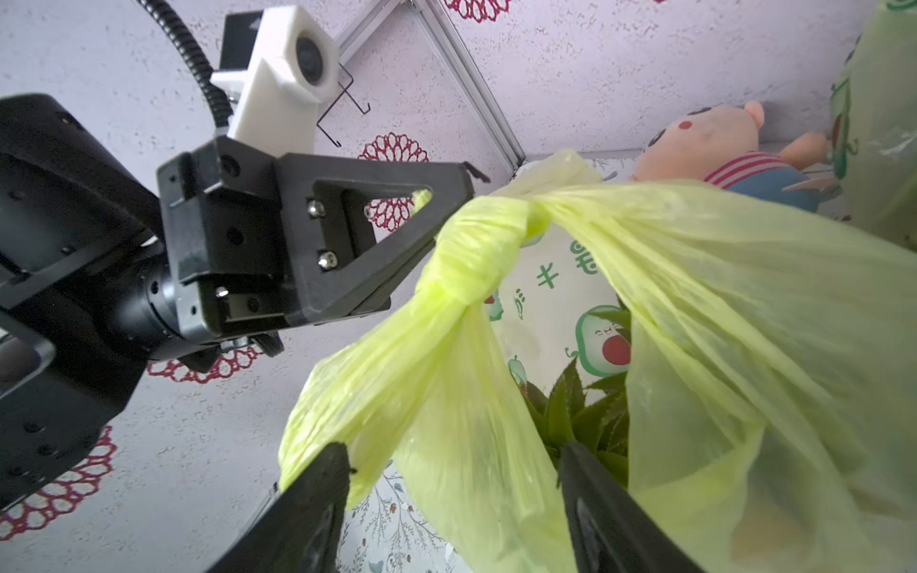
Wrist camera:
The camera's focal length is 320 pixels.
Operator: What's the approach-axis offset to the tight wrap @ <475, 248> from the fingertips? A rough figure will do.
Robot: 3 cm
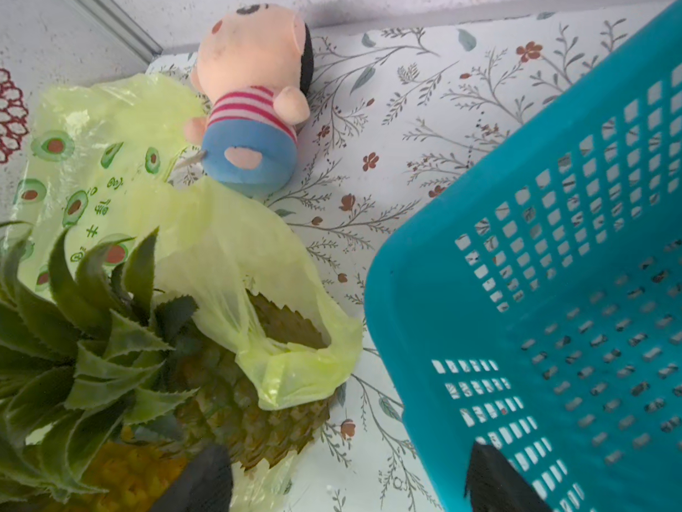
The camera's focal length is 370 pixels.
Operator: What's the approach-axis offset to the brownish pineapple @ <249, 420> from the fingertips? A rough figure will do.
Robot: 8 cm
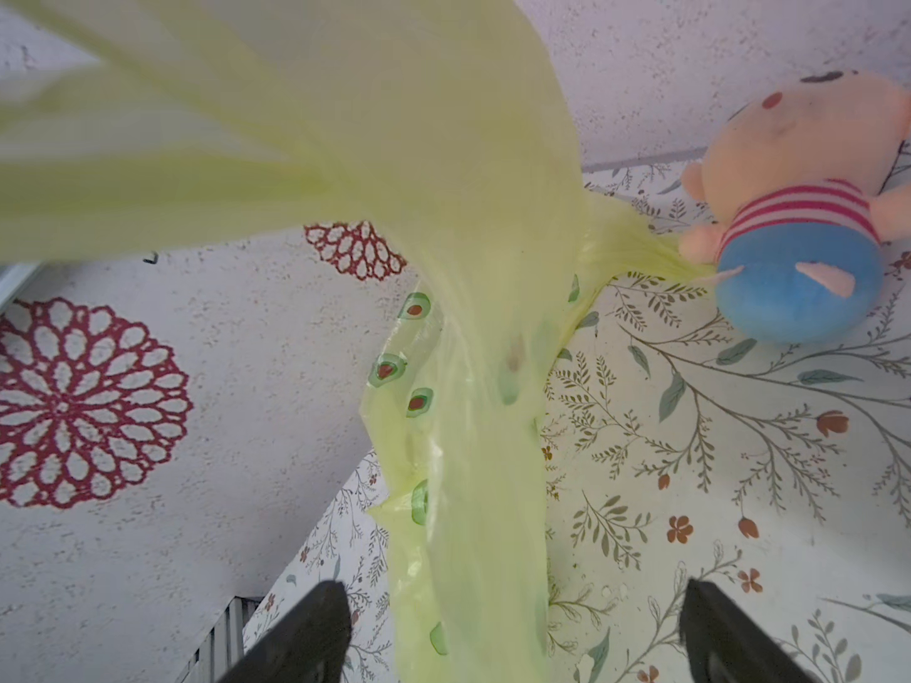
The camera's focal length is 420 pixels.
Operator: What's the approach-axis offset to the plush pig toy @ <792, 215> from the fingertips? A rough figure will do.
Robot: 19 cm
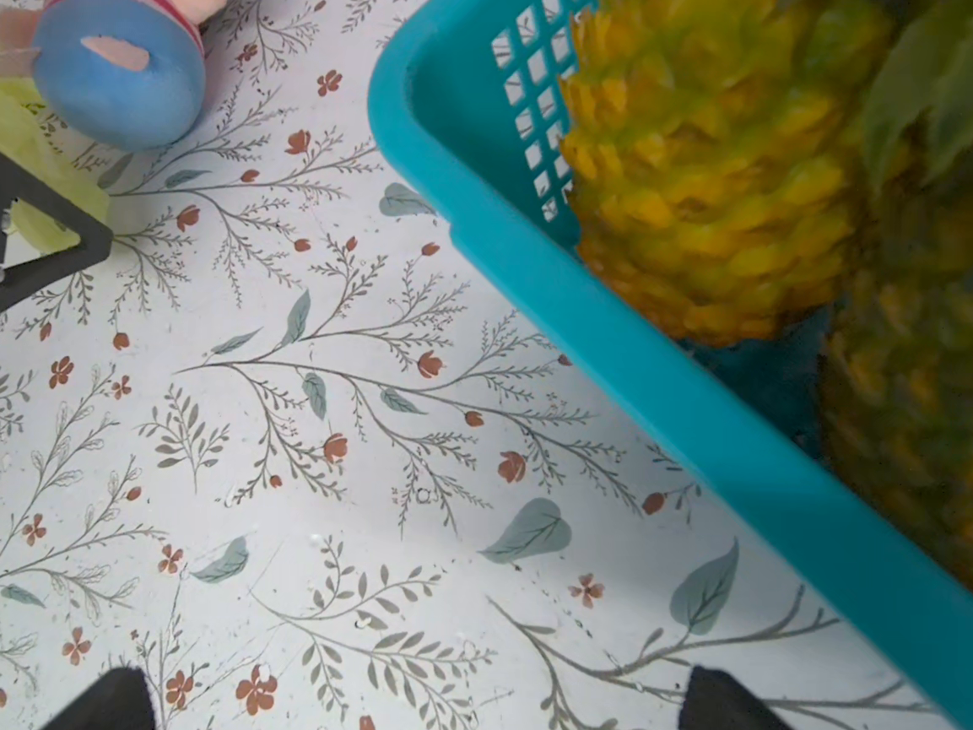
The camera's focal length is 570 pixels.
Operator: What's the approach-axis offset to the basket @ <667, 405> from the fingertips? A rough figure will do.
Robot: 4 cm
